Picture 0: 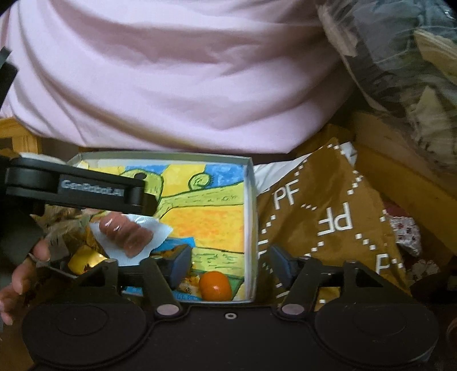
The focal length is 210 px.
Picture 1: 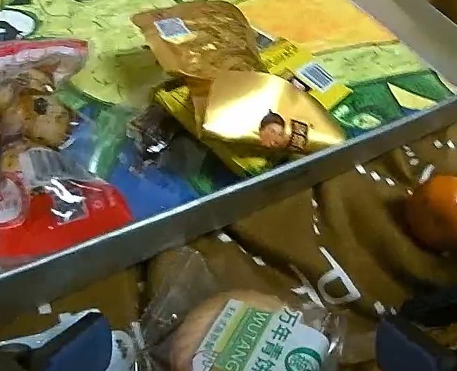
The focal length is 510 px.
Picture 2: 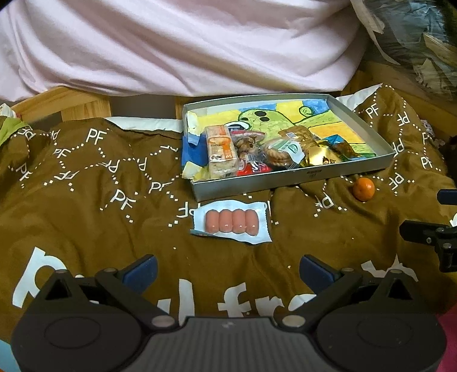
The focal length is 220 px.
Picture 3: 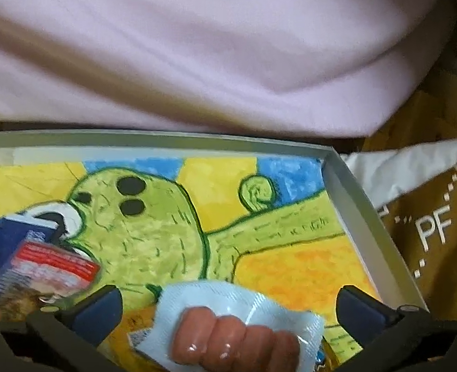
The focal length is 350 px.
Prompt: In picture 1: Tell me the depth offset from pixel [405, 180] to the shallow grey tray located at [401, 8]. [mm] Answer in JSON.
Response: {"answer_mm": 74}

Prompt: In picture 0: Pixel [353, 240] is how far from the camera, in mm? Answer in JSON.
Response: {"answer_mm": 164}

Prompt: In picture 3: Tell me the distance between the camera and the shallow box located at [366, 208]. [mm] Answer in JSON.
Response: {"answer_mm": 274}

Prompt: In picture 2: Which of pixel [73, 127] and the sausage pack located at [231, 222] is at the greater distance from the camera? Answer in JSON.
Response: {"answer": "pixel [73, 127]"}

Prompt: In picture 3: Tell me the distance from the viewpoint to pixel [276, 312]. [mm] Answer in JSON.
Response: {"answer_mm": 174}

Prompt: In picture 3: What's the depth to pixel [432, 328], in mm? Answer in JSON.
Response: {"answer_mm": 79}

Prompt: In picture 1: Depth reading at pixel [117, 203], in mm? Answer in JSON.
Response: {"answer_mm": 172}

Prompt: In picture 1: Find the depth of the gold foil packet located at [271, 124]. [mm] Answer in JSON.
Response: {"answer_mm": 197}

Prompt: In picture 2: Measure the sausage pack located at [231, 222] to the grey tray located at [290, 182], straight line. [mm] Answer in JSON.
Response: {"answer_mm": 107}

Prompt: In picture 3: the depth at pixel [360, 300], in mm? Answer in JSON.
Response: {"answer_mm": 114}

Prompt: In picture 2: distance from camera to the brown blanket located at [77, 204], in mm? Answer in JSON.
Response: {"answer_mm": 226}

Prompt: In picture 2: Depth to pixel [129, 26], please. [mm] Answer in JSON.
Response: {"answer_mm": 307}

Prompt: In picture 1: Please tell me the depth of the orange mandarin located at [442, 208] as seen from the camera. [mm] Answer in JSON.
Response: {"answer_mm": 206}

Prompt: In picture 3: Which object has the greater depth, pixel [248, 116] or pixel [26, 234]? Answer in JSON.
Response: {"answer": "pixel [248, 116]"}

